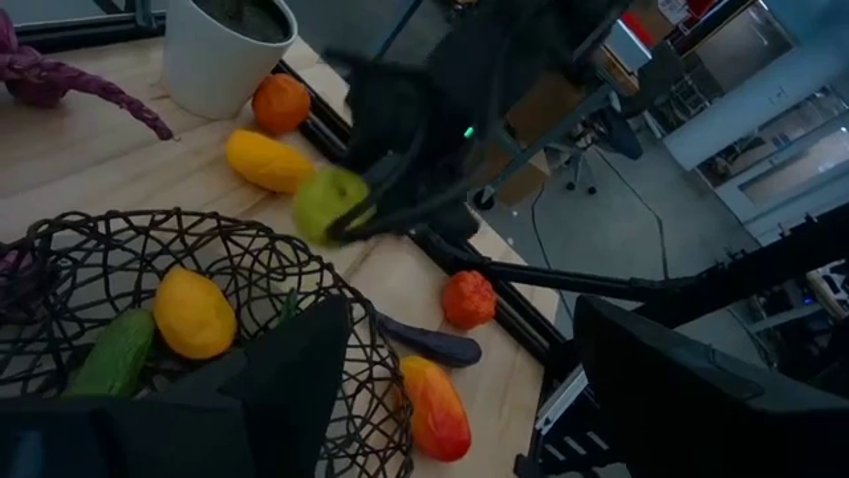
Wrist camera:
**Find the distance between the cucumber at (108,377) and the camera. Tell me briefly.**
30 cm, roughly.

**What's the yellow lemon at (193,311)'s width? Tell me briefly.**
Around 7 cm across.

